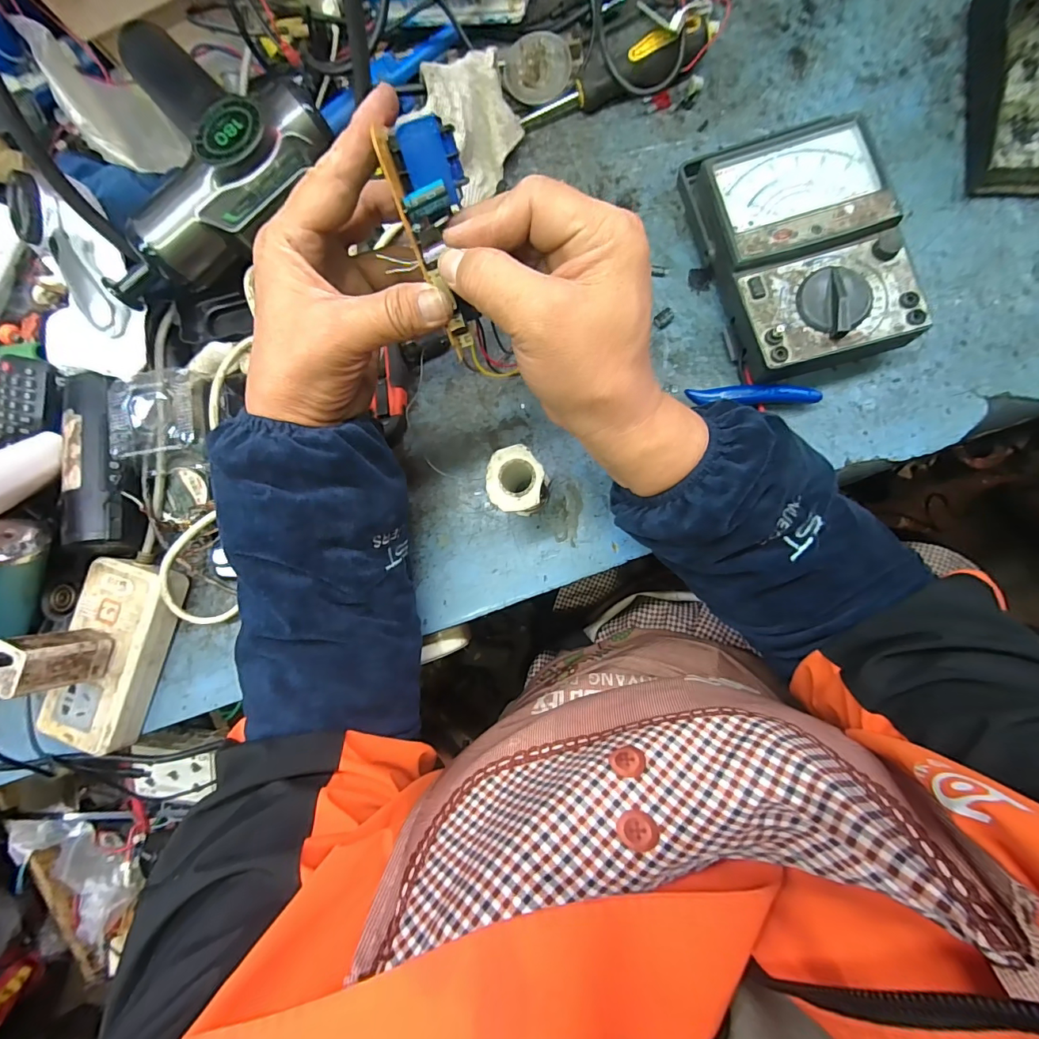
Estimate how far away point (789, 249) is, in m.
0.302
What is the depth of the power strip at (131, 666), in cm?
37.2
